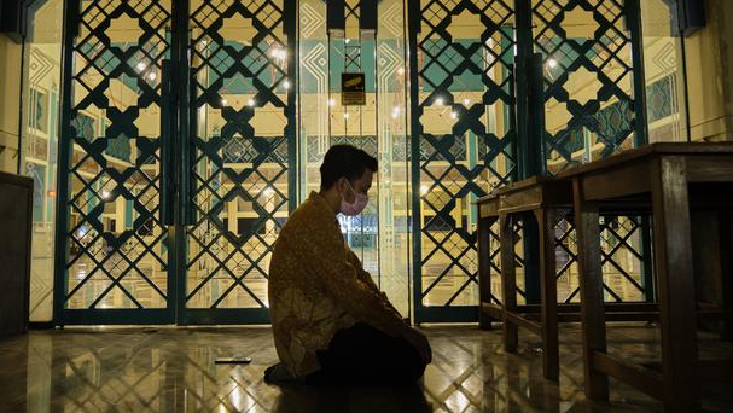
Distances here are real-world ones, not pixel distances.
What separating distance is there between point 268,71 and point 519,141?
7.14 ft

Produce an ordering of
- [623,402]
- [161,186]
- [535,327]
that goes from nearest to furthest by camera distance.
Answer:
[623,402]
[535,327]
[161,186]

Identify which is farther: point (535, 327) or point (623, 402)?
point (535, 327)

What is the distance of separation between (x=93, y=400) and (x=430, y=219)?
275 centimetres

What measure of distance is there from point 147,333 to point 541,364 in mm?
2767

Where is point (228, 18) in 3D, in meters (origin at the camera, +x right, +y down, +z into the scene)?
(-1.18, -1.61, 4.34)

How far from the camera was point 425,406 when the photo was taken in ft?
6.89

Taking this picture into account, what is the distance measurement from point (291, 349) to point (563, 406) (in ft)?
3.85

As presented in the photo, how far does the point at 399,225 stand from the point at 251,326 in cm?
144

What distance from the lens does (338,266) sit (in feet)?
7.21

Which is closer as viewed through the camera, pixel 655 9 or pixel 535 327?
pixel 535 327

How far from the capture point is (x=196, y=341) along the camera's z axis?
3522mm

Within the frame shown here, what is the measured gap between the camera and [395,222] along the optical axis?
4259mm

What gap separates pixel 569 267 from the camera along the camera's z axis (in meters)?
4.59

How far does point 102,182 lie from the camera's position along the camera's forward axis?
4188 millimetres

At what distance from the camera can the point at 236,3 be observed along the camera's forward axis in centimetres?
429

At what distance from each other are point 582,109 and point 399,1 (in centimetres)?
181

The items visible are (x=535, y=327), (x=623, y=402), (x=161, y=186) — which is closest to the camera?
(x=623, y=402)

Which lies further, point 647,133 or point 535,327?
point 647,133

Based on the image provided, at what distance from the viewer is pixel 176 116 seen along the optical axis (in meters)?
4.16

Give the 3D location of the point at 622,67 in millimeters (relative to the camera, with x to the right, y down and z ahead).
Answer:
(2150, -1173, 4300)

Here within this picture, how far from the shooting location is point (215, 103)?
4228 millimetres

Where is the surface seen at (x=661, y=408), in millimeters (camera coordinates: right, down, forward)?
(1156, 794, 2027)
